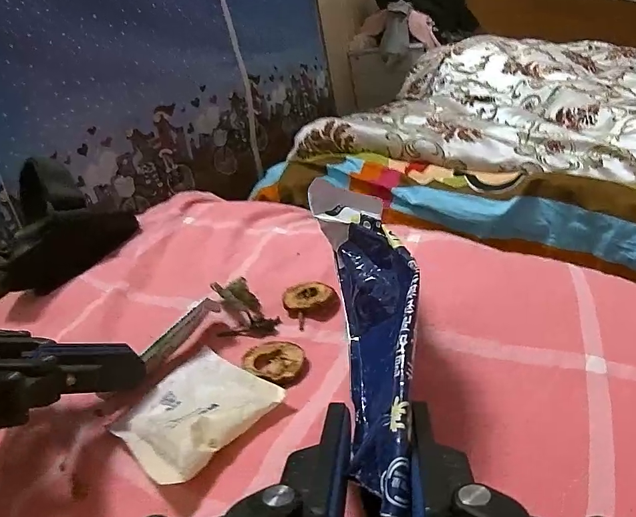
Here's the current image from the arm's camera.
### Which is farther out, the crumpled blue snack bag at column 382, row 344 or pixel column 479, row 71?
pixel column 479, row 71

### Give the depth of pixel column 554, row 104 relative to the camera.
about 78.8 centimetres

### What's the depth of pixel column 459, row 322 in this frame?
about 17.8 centimetres

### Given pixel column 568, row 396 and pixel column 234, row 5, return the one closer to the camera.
pixel column 568, row 396

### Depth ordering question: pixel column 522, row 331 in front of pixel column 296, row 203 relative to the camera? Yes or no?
yes

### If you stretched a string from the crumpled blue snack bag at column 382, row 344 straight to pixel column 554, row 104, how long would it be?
about 93.2 centimetres

